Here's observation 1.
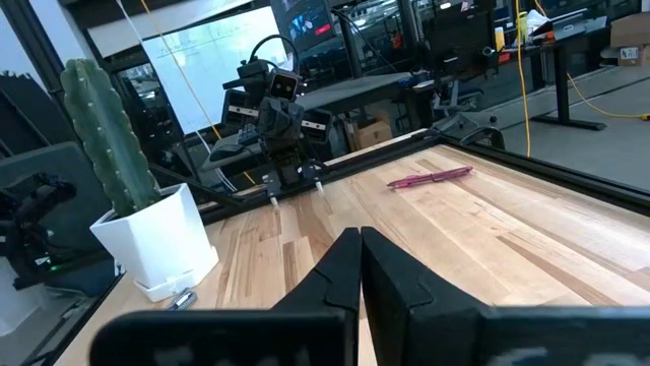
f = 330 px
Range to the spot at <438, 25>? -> Approximately 230 centimetres
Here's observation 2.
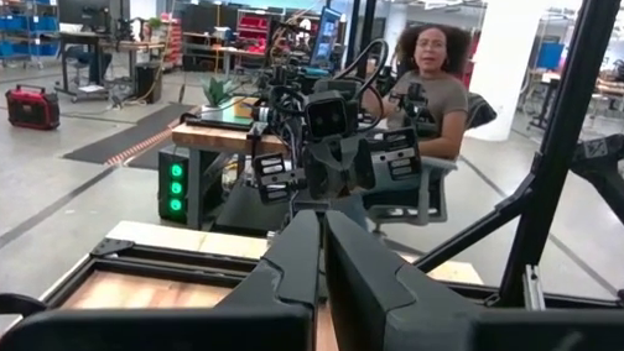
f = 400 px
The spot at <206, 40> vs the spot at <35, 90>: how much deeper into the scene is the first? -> Approximately 135 centimetres
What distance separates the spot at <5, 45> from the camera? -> Approximately 511 centimetres
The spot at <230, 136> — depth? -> Approximately 167 centimetres
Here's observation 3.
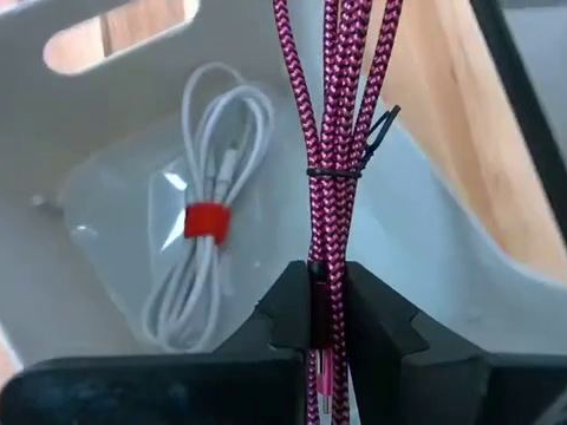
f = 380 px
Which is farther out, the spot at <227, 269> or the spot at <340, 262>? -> The spot at <227, 269>
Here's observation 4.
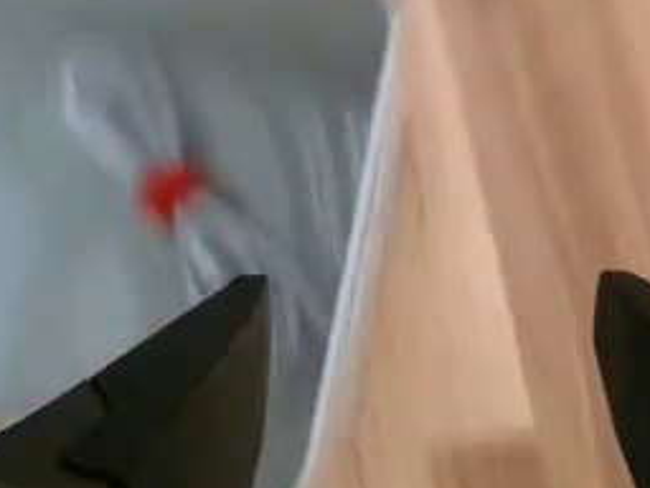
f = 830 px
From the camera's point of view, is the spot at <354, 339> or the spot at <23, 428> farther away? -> The spot at <354, 339>
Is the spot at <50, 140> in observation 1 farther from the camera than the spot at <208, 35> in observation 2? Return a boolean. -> False
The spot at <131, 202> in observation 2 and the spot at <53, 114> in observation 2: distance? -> Approximately 220 centimetres
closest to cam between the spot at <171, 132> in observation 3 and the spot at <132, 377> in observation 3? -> The spot at <132, 377> in observation 3
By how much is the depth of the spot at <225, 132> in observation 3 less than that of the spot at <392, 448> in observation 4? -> 6 centimetres
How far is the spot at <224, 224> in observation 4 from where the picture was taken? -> Approximately 27 centimetres
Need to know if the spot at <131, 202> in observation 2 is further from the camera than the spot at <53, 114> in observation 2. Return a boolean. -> False
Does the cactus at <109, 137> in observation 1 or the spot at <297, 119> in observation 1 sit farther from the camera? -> The spot at <297, 119> in observation 1
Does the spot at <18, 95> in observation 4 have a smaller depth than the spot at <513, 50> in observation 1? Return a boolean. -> True
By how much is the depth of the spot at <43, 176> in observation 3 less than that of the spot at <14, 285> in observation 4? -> 11 centimetres
